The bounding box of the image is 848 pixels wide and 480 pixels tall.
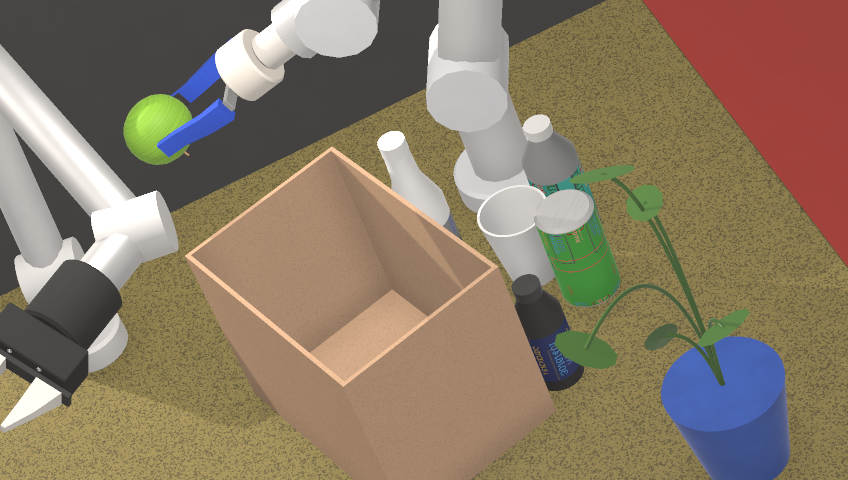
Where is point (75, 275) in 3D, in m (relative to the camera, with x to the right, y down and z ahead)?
(-0.335, 0.034, 2.748)

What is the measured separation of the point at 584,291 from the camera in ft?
10.051

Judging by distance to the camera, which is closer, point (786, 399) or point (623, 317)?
point (786, 399)

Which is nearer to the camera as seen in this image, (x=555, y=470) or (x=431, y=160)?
(x=555, y=470)

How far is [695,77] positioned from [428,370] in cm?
62.9

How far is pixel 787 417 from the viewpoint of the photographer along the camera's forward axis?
281.5 cm

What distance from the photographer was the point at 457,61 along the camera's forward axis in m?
3.101

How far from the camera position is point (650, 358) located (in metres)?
3.004

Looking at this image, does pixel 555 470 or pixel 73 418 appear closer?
pixel 555 470

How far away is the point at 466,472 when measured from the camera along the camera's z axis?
116.15 inches

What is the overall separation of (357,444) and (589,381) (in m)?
0.272

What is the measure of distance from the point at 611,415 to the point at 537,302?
143mm

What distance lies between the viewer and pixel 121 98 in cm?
347.8

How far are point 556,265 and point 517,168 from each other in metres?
0.200

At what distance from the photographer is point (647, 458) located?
2.906 m

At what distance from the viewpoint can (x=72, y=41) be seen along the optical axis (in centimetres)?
340.6

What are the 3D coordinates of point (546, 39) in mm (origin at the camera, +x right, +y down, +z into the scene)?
(147, -240, 3429)
